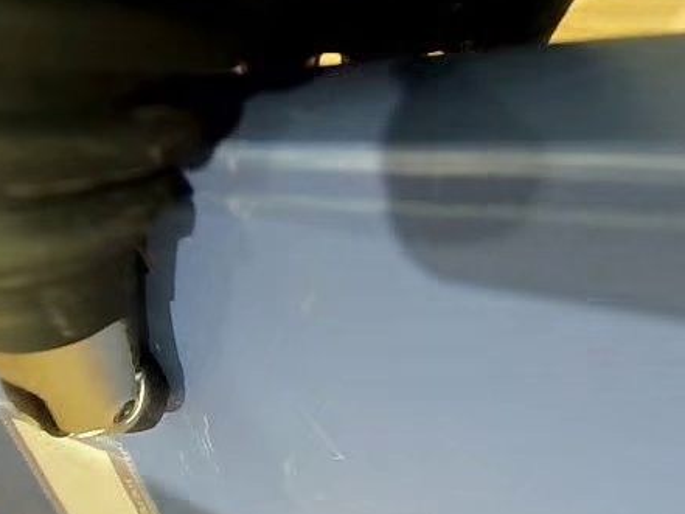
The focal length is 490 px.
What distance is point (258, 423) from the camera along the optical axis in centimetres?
8.4

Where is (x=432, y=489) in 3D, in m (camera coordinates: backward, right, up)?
(-0.076, 0.014, -0.036)

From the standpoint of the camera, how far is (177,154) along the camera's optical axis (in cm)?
6.5

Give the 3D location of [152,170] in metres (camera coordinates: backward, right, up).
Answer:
(-0.065, -0.026, 0.012)

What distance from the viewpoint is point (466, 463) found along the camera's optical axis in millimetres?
72

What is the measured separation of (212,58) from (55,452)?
0.117 meters

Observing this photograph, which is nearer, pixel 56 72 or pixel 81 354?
pixel 56 72

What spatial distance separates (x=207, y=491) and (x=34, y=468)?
0.074 metres

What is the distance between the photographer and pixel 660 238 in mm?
52

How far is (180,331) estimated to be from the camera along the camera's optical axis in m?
0.082

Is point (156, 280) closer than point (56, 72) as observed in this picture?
No

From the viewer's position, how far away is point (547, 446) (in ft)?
0.223

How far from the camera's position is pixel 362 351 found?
7.0 cm

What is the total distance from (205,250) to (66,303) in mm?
22

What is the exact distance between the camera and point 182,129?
64 mm

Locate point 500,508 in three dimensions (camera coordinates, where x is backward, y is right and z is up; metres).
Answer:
(-0.073, 0.023, -0.037)

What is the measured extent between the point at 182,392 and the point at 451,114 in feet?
0.217

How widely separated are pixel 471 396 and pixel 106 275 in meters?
0.054

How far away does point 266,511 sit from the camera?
0.310 feet
